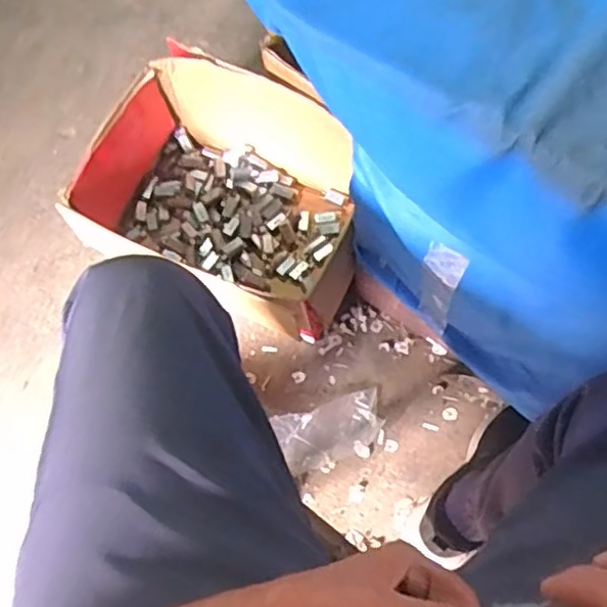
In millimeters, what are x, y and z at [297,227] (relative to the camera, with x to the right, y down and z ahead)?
(-9, -119, 1076)

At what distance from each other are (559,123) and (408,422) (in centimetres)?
64.4

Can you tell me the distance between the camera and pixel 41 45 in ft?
4.176

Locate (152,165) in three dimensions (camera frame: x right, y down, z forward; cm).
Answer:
(-24.2, -22.2, 110.7)

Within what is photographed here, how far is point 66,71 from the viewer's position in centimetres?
125.5

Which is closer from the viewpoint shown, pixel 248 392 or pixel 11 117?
pixel 248 392

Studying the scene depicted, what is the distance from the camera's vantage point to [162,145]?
3.617 ft

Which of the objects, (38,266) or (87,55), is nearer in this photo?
(38,266)

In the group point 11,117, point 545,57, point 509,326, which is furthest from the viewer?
point 11,117

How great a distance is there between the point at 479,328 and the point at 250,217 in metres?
0.469

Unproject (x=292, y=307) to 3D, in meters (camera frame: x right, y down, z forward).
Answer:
(-0.014, 0.005, 0.875)

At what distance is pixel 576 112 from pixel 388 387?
644mm

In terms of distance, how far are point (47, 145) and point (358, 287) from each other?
61.2 cm

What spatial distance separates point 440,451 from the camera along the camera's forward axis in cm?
95.1

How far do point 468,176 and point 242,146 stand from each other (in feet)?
2.308

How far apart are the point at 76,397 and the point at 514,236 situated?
1.081 feet

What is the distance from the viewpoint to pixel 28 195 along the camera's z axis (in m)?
1.167

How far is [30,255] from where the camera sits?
3.635 ft

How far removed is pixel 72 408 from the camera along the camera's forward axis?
0.479m

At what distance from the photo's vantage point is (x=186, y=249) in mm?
1066

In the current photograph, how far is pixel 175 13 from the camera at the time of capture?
123.6cm

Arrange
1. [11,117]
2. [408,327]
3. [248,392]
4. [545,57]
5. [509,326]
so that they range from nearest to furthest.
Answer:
[545,57]
[248,392]
[509,326]
[408,327]
[11,117]
